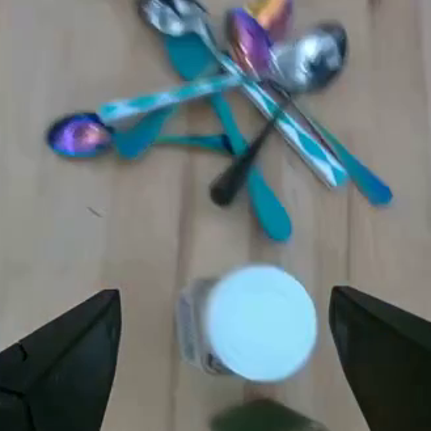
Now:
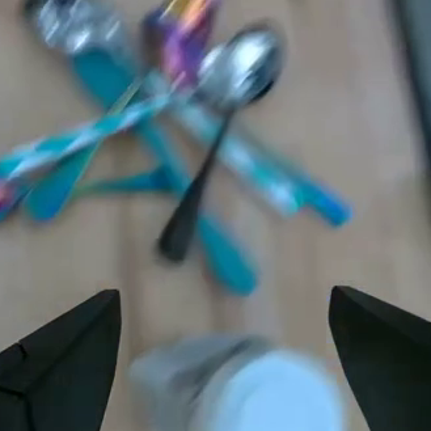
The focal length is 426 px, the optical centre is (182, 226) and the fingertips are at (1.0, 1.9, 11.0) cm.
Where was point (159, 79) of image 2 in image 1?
[234, 62]
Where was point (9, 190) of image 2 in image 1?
[104, 133]
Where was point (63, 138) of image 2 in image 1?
[149, 99]
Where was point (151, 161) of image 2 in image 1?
[220, 126]
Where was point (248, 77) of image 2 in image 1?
[311, 68]
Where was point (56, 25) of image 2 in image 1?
[160, 13]
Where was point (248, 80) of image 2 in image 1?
[311, 71]
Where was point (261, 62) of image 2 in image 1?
[323, 56]
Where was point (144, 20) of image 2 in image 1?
[228, 14]
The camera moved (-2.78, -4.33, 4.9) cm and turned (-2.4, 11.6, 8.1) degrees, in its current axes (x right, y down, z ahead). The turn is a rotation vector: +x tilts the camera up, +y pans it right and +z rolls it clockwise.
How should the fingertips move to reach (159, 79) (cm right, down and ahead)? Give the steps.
Match in image 1: (234, 62)
Lens distortion: small
With the camera's turn undone = (234, 62) rotated by (2.4, -11.6, -8.1) degrees = (122, 41)
Parallax in y = 41 - 79 = -38 px
Pixels from centre = 41 - 226 = -185 px
Depth = (focal length · move down - pixels from centre · move ahead) / parallax = (426 · (-4.33) - (-185) · 4.9) / (-38) = (-1844.58 - (-906.5)) / (-38) = -938.08 / (-38) = 24.7 cm
Right of the camera = (x - centre x) · depth / focal length = (159 - 182) · 24.7 / 426 = -1.3 cm
Down from the camera = (y - centre y) · depth / focal length = (79 - 226) · 24.7 / 426 = -8.5 cm
From the fingertips = (right, down, depth) - fingertips = (-1.3, -8.5, 24.7) - (1.0, 1.9, 11.0) = (-2.3, -10.4, 13.7) cm
Between the fingers? no
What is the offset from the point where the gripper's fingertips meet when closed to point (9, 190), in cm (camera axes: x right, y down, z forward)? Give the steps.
Match in image 1: (104, 133)
Lens distortion: small
With the camera's turn undone = (104, 133) rotated by (2.4, -11.6, -8.1) degrees = (-6, 127)
Parallax in y = 127 - 190 = -63 px
Pixels from centre = 127 - 226 = -99 px
Depth = (focal length · move down - pixels from centre · move ahead) / parallax = (426 · (-4.33) - (-99) · 4.9) / (-63) = (-1844.58 - (-485.1)) / (-63) = -1359.48 / (-63) = 21.6 cm
Right of the camera = (x - centre x) · depth / focal length = (9 - 182) · 21.6 / 426 = -8.8 cm
Down from the camera = (y - centre y) · depth / focal length = (190 - 226) · 21.6 / 426 = -1.8 cm
From the fingertips = (right, down, depth) - fingertips = (-8.8, -1.8, 21.6) - (1.0, 1.9, 11.0) = (-9.8, -3.7, 10.6) cm
Between the fingers? no
